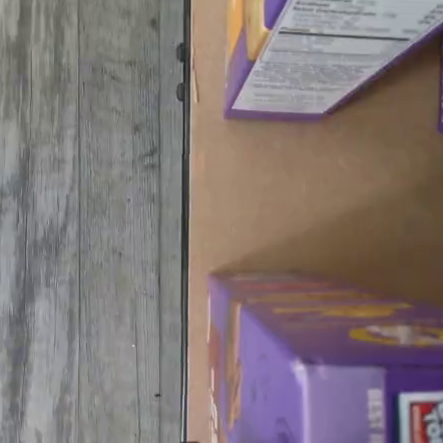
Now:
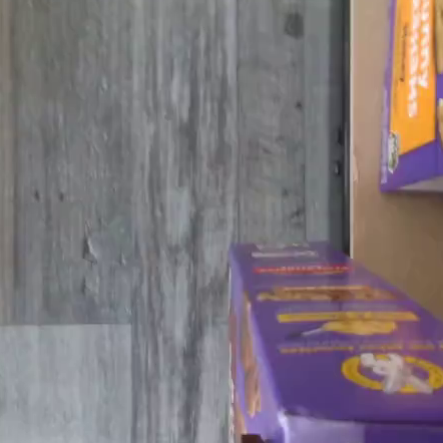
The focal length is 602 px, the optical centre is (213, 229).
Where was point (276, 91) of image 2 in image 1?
[125, 5]
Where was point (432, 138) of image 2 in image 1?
[241, 23]
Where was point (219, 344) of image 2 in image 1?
[54, 308]
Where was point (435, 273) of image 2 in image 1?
[289, 217]
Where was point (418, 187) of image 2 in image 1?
[254, 105]
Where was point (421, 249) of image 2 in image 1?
[272, 188]
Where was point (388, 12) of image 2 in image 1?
out of view
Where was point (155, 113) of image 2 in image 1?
out of view
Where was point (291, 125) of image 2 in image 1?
[143, 47]
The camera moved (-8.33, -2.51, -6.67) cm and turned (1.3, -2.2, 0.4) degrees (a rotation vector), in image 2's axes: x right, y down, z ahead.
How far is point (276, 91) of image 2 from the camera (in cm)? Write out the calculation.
Same point in image 1: (125, 5)
Lens distortion: small
Without the rotation = (125, 5) rotated by (-1.3, 2.2, -0.4) degrees = (148, 22)
Disparity in x = 148 - 276 = -128 px
Pixels from centre = 148 - 213 = -65 px
Depth = (focal length · move right - pixels from centre · move ahead) / disparity = (602 · (-8.33) - (-65) · (-6.67)) / (-128) = (-5014.66 - 433.55) / (-128) = -5448.21 / (-128) = 42.6 cm
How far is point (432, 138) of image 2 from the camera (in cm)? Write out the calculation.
Same point in image 1: (241, 23)
Lens distortion: small
Without the rotation = (241, 23) rotated by (-1.3, 2.2, -0.4) degrees = (263, 37)
Disparity in x = 263 - 432 = -169 px
Pixels from centre = 263 - 213 = 50 px
Depth = (focal length · move right - pixels from centre · move ahead) / disparity = (602 · (-8.33) - 50 · (-6.67)) / (-169) = (-5014.66 - (-333.5)) / (-169) = -4681.16 / (-169) = 27.7 cm
